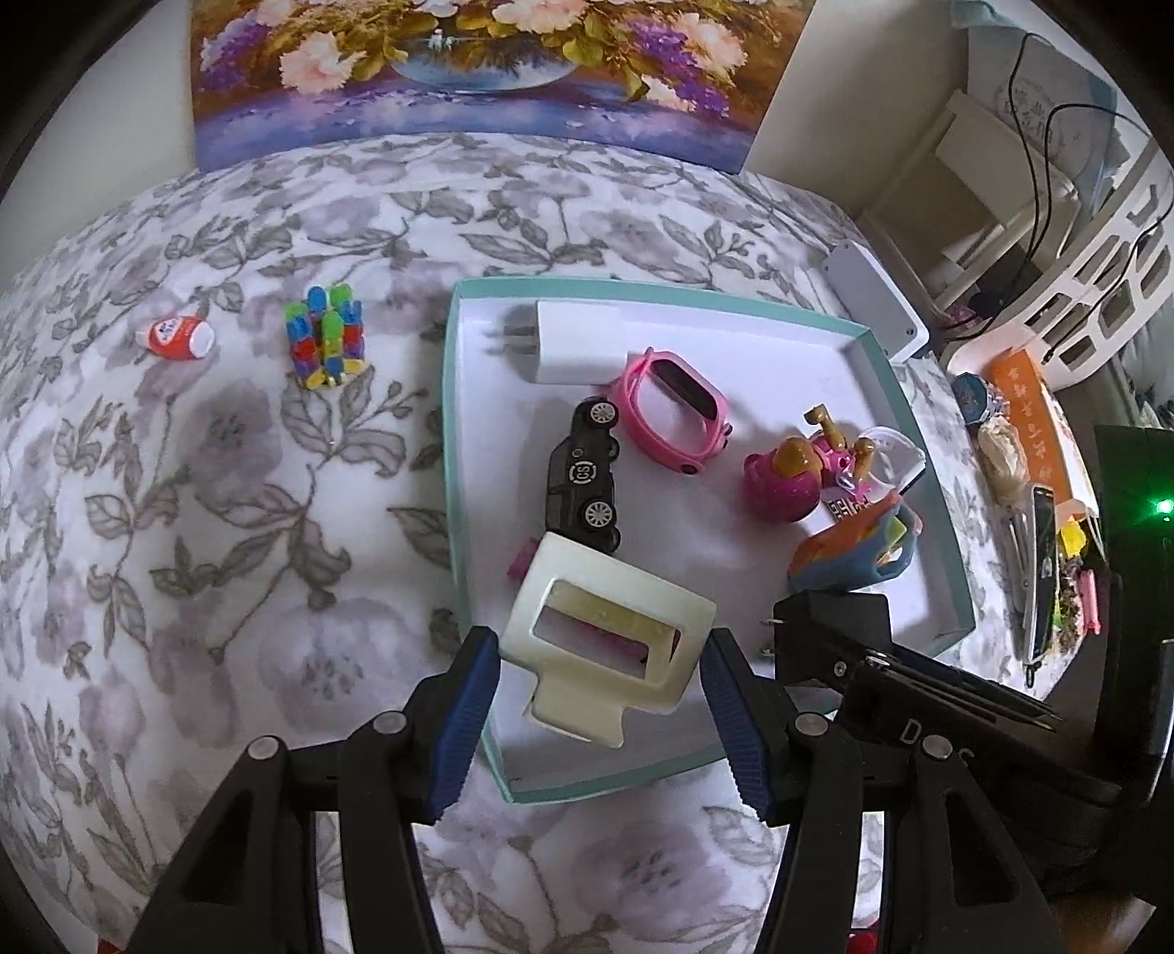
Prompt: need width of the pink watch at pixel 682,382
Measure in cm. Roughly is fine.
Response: 6 cm

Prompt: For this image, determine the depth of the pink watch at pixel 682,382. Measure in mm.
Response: 221 mm

